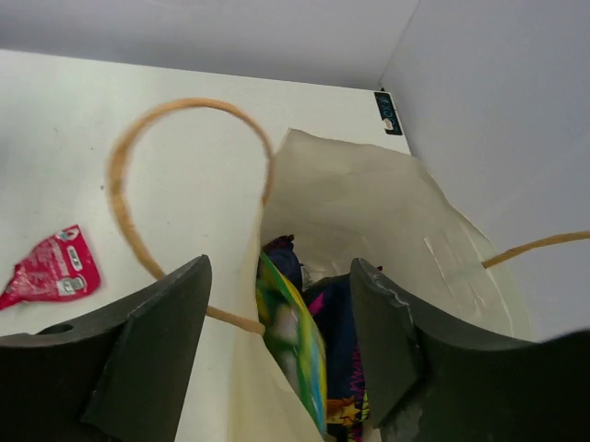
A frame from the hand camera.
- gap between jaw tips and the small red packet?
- The gap from the gripper tips to the small red packet is around 371 millimeters.
